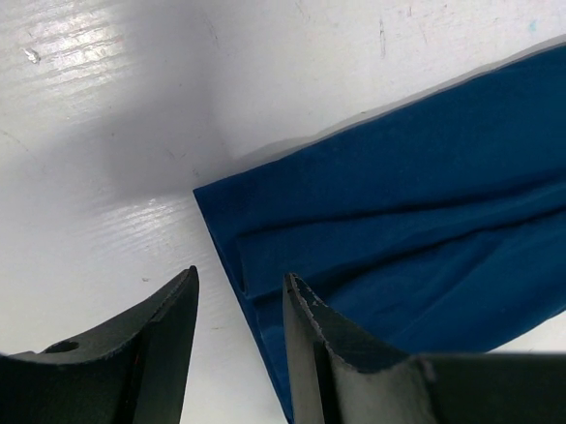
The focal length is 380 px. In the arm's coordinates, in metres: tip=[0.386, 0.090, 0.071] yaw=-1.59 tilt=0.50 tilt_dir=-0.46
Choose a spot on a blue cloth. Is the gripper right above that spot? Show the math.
Blue cloth: pixel (421, 218)
Where the gripper would land: (220, 224)
Offset right in the picture ≈ 0.119 m
Offset up in the picture ≈ -0.006 m
Picture right, in the arm's axes = (cos(yaw), sin(yaw)) = (cos(-1.59), sin(-1.59)) = (-0.019, -1.000)
Picture up, in the arm's axes = (-sin(yaw), cos(yaw)) = (1.000, -0.019)
Move = offset right × picture right + offset up × picture up = 0.119 × (-0.019, -1.000) + (-0.006) × (1.000, -0.019) = (-0.008, -0.119) m
Target = tip + move = (0.386, 0.090) + (-0.008, -0.119) = (0.378, -0.029) m
Length of the move = √((-0.008)² + (-0.119)²) = 0.119 m
Lined up (within 0.02 m)? 0.119 ≥ 0.02, so no
